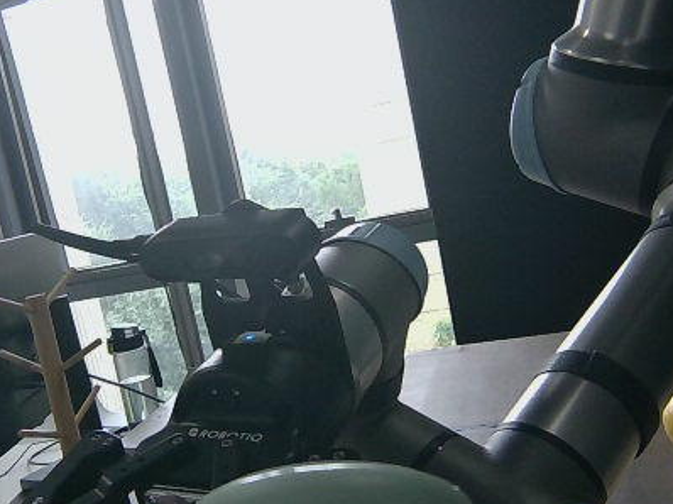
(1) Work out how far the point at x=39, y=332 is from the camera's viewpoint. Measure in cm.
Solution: Roughly 82.8 centimeters.
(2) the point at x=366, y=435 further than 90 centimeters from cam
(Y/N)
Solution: N
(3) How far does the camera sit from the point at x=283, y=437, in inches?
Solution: Close to 14.6 inches.
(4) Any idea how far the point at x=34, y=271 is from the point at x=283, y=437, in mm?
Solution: Roughly 1162 millimeters in a straight line.
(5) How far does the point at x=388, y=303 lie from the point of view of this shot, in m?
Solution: Its depth is about 0.493 meters.
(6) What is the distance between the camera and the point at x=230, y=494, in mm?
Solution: 140 millimeters, roughly.
